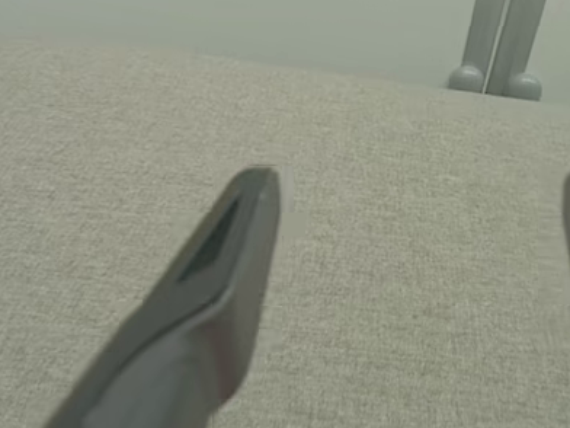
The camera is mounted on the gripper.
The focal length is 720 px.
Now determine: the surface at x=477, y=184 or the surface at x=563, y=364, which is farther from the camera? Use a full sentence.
For the surface at x=477, y=184 versus the surface at x=563, y=364, the deeper object is the surface at x=477, y=184.
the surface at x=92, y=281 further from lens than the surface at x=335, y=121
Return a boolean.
False
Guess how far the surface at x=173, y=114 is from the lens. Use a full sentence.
The image puts the surface at x=173, y=114 at a depth of 39.3 centimetres.
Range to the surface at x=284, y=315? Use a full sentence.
Seen from the camera, the surface at x=284, y=315 lies at a depth of 27.7 centimetres.
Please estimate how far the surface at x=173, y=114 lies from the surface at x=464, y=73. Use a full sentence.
The actual distance between the surface at x=173, y=114 and the surface at x=464, y=73 is close to 47.3 centimetres.
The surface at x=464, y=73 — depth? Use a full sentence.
The surface at x=464, y=73 sits 77.4 centimetres from the camera.
